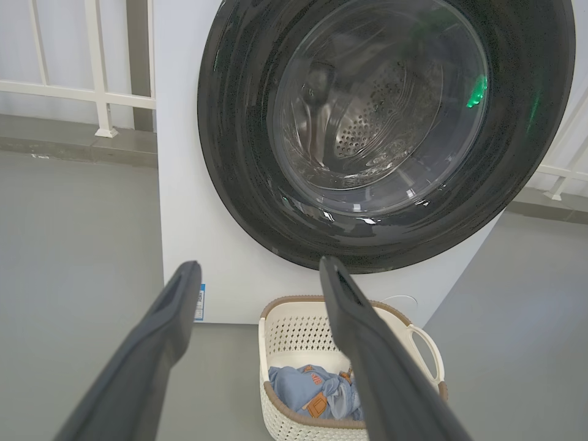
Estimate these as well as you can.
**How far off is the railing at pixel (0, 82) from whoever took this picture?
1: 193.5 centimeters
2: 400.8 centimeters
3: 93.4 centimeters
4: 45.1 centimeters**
3

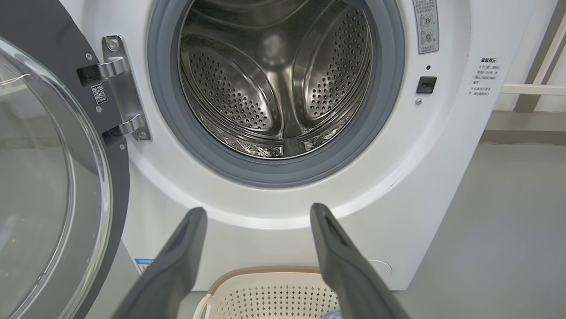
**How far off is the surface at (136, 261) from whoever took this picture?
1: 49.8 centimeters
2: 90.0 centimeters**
1

